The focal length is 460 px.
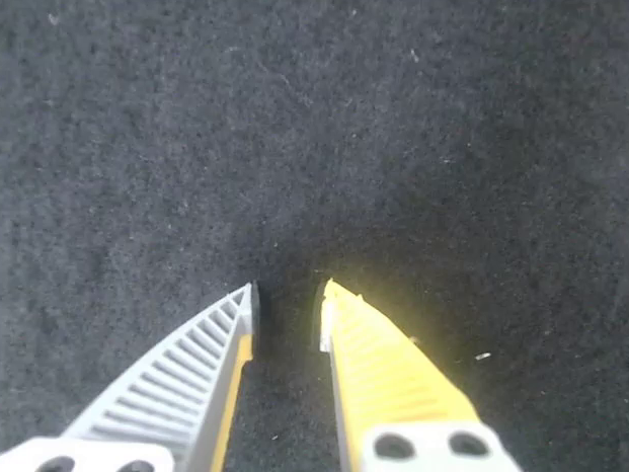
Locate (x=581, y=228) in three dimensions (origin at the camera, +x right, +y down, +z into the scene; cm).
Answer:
(7.0, -0.2, 12.3)

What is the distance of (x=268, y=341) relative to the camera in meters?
0.122

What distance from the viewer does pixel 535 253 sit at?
123 mm

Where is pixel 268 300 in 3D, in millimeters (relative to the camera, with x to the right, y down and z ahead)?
(-12, 17, 120)

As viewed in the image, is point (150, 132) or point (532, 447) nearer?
point (150, 132)

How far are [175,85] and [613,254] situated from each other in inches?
4.73

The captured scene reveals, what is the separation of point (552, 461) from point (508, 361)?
36mm

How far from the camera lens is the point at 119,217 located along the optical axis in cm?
11.1

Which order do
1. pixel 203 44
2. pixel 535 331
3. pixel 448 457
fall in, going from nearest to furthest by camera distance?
pixel 448 457 → pixel 203 44 → pixel 535 331

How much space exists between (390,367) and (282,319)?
3.8 centimetres

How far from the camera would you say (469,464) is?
0.229 ft

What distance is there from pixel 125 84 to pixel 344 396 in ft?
0.271

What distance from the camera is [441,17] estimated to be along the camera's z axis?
4.25 inches

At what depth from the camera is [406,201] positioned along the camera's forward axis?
117 mm

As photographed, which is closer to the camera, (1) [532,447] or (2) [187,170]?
(2) [187,170]

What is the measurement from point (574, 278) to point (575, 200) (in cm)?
2.1

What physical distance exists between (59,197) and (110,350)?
1.61 inches

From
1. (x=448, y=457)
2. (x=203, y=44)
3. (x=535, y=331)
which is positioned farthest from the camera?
(x=535, y=331)

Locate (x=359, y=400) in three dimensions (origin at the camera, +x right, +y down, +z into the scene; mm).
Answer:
(8, 30, 85)

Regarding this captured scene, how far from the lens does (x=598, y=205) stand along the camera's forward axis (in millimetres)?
121

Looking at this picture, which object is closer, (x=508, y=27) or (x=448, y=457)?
(x=448, y=457)

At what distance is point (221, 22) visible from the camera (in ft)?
0.339

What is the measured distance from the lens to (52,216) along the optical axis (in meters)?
0.109
